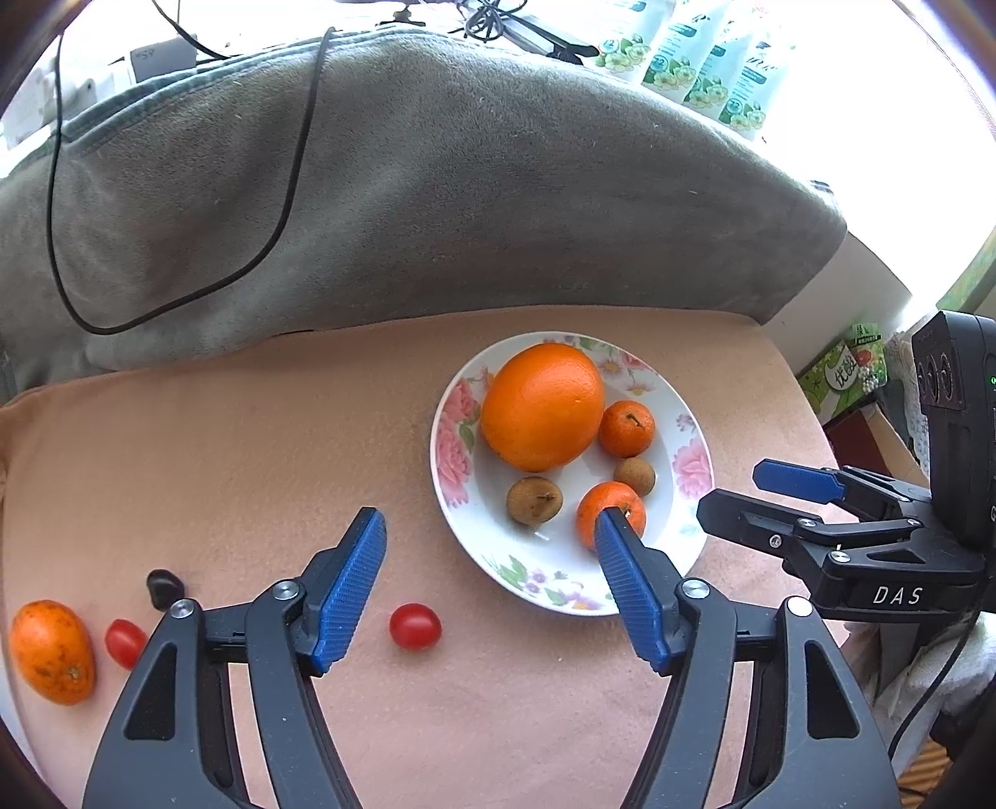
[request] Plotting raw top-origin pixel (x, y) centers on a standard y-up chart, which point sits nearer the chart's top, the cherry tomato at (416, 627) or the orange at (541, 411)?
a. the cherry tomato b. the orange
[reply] a.
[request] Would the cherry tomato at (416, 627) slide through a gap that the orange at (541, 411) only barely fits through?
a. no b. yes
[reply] b.
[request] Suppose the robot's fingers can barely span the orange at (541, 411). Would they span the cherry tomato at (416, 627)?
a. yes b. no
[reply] a.
